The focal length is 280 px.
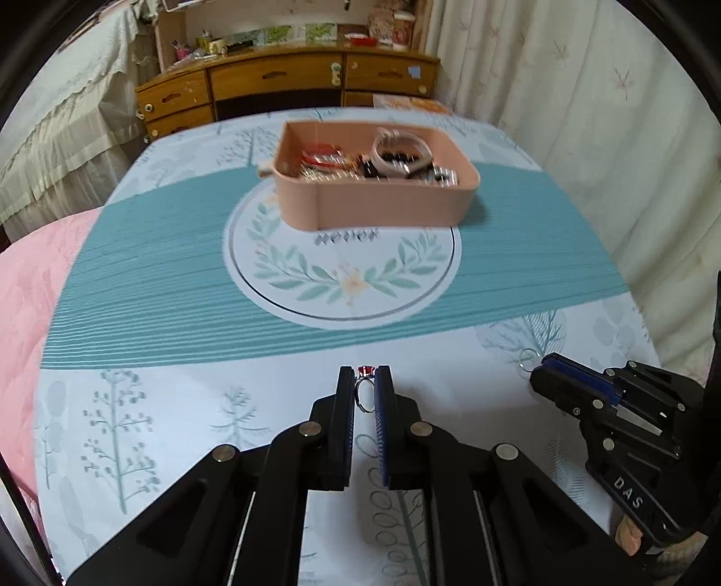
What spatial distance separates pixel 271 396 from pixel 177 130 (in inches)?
47.70

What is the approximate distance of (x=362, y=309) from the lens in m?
0.185

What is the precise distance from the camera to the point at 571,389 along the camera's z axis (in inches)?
4.50

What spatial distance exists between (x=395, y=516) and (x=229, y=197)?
0.296 m

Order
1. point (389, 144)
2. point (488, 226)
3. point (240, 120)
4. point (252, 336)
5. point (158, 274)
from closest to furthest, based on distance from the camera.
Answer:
point (252, 336) < point (158, 274) < point (488, 226) < point (389, 144) < point (240, 120)

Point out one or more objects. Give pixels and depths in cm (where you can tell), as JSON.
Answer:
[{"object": "pink tray", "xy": [383, 210], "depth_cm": 21.0}, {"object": "wooden dresser", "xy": [289, 86], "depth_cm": 74.8}, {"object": "red stone", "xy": [364, 388]}, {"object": "pink bedspread", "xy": [27, 289]}]

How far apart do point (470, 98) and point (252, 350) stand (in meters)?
0.994

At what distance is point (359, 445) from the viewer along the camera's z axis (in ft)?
0.458

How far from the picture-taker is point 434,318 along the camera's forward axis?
0.184 metres

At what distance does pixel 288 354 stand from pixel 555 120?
63.5 centimetres

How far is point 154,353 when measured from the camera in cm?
15.5

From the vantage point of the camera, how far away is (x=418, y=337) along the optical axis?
176 millimetres

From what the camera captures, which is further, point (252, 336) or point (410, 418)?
point (252, 336)

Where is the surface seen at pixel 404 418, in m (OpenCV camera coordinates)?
(0.016, 0.039, 0.090)

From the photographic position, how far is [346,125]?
253mm

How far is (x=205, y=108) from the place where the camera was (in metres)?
0.742

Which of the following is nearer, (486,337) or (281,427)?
(281,427)

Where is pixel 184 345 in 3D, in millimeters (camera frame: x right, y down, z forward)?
(-119, 27, 160)
